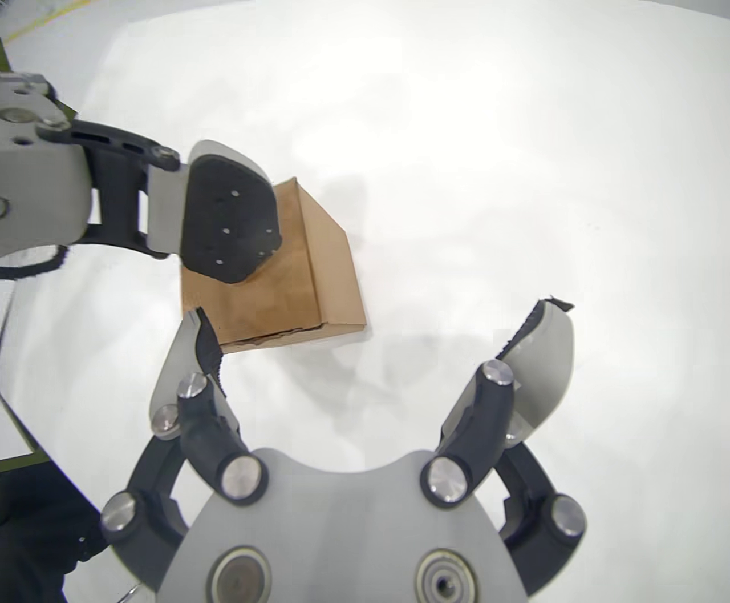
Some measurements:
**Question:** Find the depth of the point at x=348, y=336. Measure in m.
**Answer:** 0.216 meters

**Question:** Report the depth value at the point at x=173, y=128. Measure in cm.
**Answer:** 30.5 centimeters

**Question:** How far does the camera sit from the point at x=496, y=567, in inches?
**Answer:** 1.9 inches

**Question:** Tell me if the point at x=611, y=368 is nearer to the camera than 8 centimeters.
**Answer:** No

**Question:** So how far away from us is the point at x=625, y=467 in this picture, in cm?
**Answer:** 15.2 centimeters

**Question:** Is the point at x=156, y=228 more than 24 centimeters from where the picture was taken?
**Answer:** No

